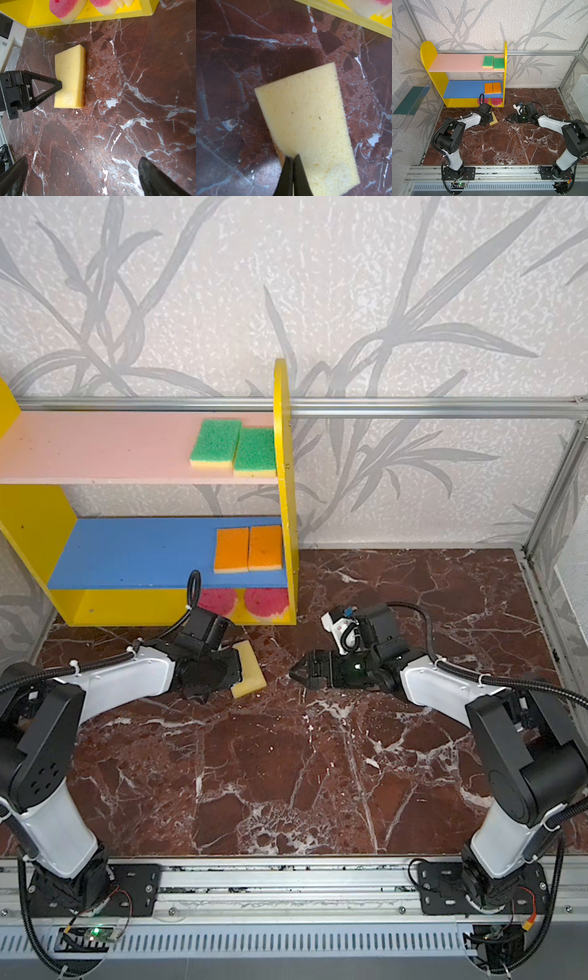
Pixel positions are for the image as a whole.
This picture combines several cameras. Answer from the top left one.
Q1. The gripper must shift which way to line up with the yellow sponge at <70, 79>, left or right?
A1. Left

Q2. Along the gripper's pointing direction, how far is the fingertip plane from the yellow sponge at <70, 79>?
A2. 6 inches

